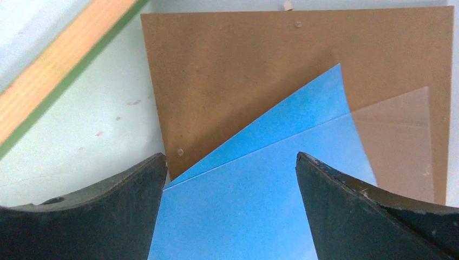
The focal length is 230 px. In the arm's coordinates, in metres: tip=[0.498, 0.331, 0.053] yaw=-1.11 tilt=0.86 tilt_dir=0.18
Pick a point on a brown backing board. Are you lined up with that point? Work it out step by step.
Brown backing board: at (233, 59)
Going straight down, the gripper lands at: (218, 150)
Offset right in the image ≈ 0.010 m
Offset up in the image ≈ 0.068 m
Image right, in the arm's axes = (cos(yaw), sin(yaw)) = (cos(-1.11), sin(-1.11)) = (0.445, -0.896)
Image up, in the arm's axes = (-sin(yaw), cos(yaw)) = (0.896, 0.445)
Move = offset right · image right + offset up · image up = 0.010 · (0.445, -0.896) + 0.068 · (0.896, 0.445) = (0.065, 0.021) m
Goal = tip + move = (0.498, 0.331) + (0.065, 0.021) = (0.563, 0.352) m
Distance to move = √(0.065² + 0.021²) = 0.068 m
Lined up (within 0.02 m)? 0.068 ≥ 0.02, so no
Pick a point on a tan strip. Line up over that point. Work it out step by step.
Tan strip: at (61, 56)
Going straight down, the gripper lands at: (218, 150)
Offset right in the image ≈ -0.095 m
Offset up in the image ≈ 0.059 m
Image right, in the arm's axes = (cos(yaw), sin(yaw)) = (cos(-1.11), sin(-1.11)) = (0.445, -0.896)
Image up, in the arm's axes = (-sin(yaw), cos(yaw)) = (0.896, 0.445)
Move = offset right · image right + offset up · image up = -0.095 · (0.445, -0.896) + 0.059 · (0.896, 0.445) = (0.011, 0.111) m
Goal = tip + move = (0.498, 0.331) + (0.011, 0.111) = (0.509, 0.442) m
Distance to move = √(0.011² + 0.111²) = 0.112 m
Already lined up (within 0.02 m)? 0.112 ≥ 0.02, so no
